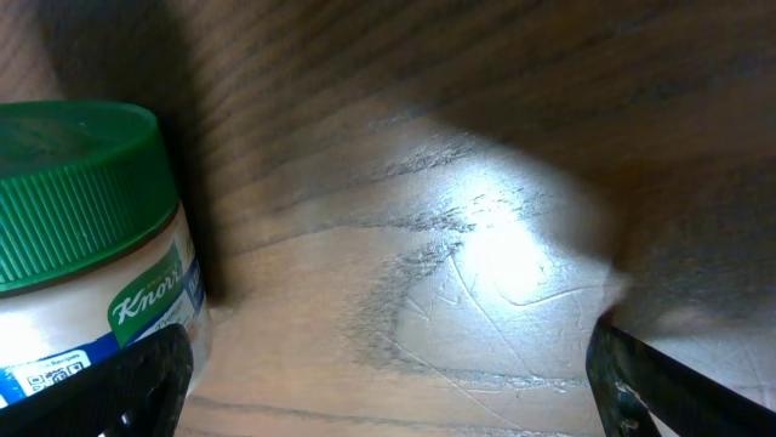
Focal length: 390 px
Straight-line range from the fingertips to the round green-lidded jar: 66 mm.
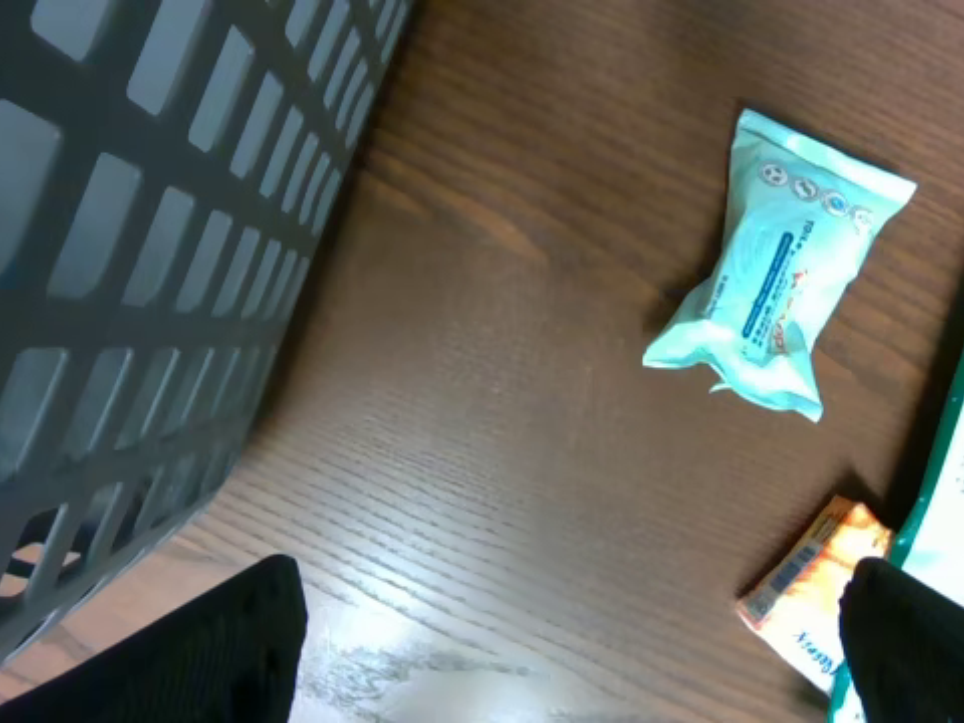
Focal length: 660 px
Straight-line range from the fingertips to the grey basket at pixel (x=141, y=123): 109 mm.
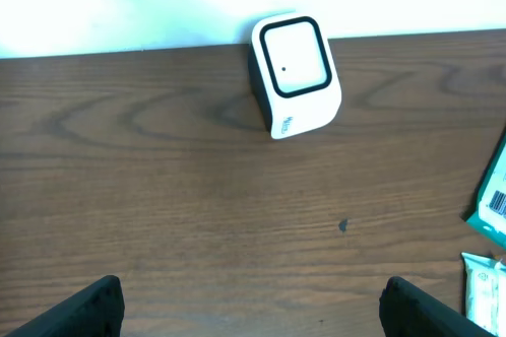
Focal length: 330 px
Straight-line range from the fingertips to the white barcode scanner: 319 mm.
